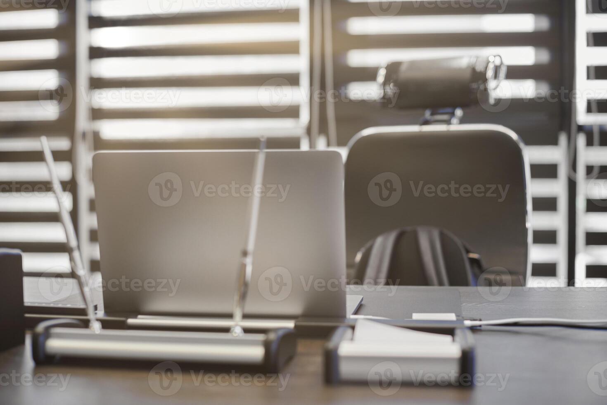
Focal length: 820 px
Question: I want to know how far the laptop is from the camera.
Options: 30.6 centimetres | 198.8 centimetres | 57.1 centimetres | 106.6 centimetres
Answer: 106.6 centimetres

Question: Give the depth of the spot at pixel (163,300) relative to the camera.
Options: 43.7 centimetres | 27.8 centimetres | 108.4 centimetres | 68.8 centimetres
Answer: 108.4 centimetres

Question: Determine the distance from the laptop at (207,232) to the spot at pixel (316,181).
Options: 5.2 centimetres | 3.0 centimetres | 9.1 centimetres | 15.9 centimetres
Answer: 15.9 centimetres

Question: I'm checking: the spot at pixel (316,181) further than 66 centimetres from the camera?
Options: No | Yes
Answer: Yes

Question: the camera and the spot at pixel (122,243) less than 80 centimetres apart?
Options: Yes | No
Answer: No

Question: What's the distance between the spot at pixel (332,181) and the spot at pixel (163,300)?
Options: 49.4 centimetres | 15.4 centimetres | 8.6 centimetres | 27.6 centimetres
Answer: 27.6 centimetres

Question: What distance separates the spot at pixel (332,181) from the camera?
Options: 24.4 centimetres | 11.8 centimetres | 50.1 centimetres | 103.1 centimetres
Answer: 103.1 centimetres

